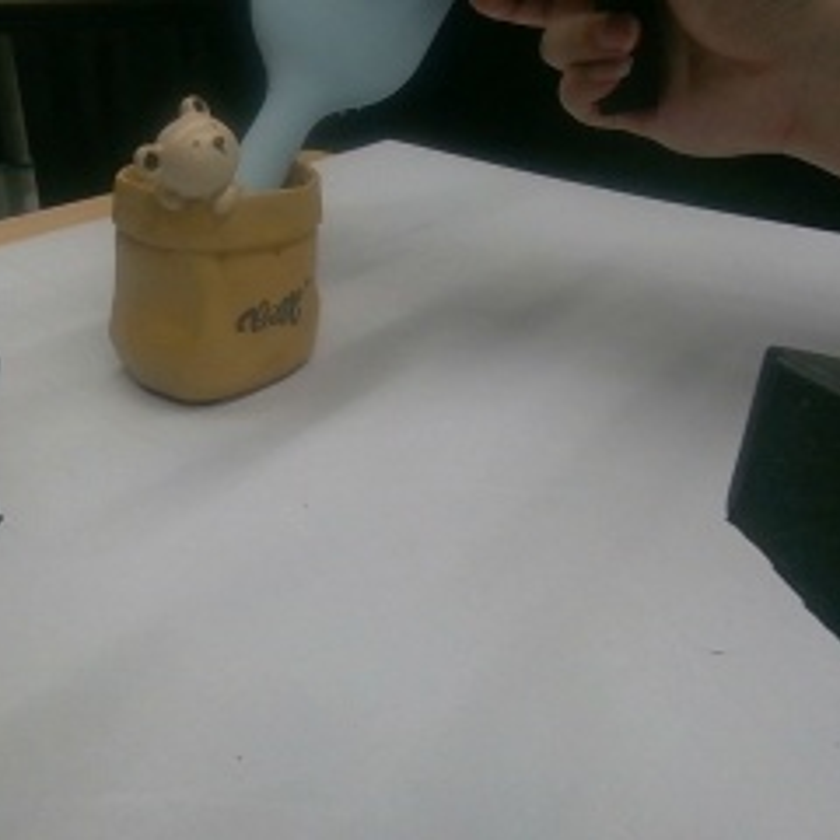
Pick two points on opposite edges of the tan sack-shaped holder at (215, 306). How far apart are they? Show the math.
Actual size ≈ 7.4 cm
Edge pixels: (118, 278), (317, 283)
Apparent size = √((317 − 118)² + (283 − 278)²) = 199 px
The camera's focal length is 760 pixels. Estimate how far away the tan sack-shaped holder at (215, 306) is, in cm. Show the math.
Depth = focal length × actual size / apparent size = 760 × 7.4 / 199 = 28.3 cm
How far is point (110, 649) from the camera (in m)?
0.185
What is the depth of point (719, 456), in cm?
27.2
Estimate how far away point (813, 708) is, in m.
0.179
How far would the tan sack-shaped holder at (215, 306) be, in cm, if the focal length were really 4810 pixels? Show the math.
Depth = focal length × actual size / apparent size = 4810 × 7.4 / 199 = 178.9 cm
